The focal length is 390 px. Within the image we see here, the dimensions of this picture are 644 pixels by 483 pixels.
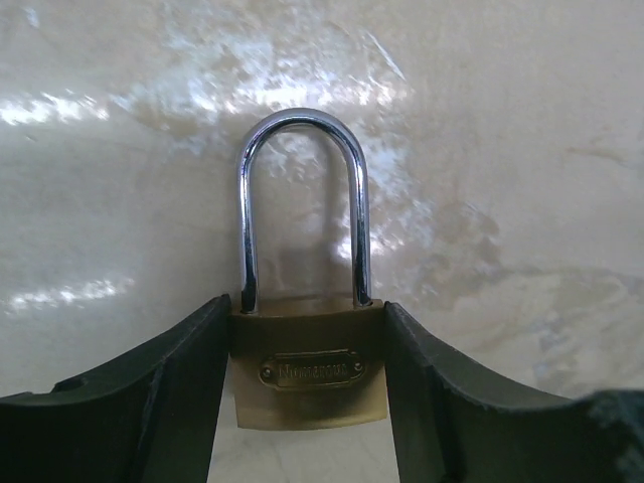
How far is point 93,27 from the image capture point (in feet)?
0.393

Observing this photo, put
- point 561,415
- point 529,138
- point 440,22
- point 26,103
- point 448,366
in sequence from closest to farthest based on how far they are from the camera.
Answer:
point 561,415
point 448,366
point 26,103
point 440,22
point 529,138

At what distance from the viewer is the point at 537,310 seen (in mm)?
196

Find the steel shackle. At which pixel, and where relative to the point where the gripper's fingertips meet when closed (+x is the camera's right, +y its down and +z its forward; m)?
[302, 201], offset (-0.002, -0.041, 0.002)

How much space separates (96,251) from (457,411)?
12.6cm

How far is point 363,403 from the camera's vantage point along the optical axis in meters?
0.142

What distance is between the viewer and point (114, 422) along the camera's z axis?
0.062 m

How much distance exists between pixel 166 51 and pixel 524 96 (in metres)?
0.142

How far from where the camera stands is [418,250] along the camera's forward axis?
169 millimetres

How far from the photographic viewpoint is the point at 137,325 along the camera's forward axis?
0.475 ft

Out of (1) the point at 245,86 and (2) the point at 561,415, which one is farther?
(1) the point at 245,86

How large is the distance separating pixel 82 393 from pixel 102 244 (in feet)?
0.273

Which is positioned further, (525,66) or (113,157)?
(525,66)

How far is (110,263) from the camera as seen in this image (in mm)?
137

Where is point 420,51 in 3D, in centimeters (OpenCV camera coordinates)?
(3.5, -7.4, 14.9)

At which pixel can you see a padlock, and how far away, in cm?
(310, 387), 13.8 cm

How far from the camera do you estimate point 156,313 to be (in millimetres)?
146

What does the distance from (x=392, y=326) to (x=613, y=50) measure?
0.533 feet

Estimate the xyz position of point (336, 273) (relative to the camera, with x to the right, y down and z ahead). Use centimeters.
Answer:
(0.3, 1.2, 16.2)
